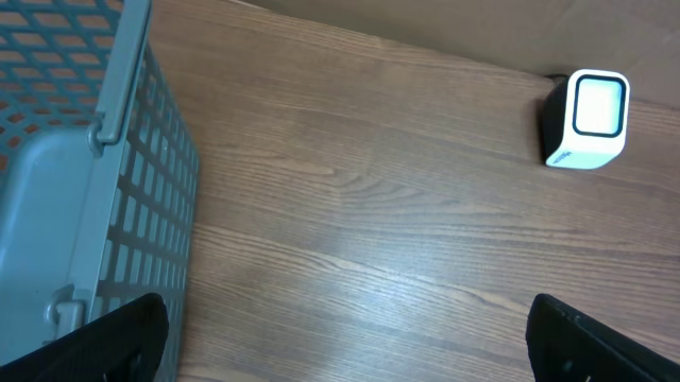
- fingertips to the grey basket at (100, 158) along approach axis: 13 cm
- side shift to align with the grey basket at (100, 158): Left 15 cm
